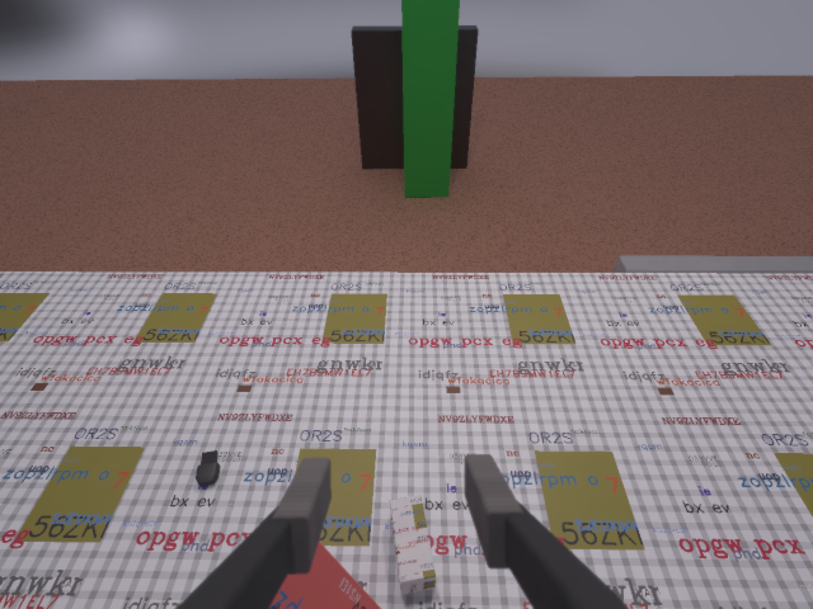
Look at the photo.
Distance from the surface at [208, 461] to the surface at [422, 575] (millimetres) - 241 millimeters
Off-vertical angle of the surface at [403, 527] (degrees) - 90 deg
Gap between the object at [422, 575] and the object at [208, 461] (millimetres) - 176 millimeters
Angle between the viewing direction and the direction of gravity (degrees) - 47 deg
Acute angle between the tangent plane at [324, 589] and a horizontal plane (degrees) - 63 deg
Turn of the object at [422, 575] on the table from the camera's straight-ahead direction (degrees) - 8 deg
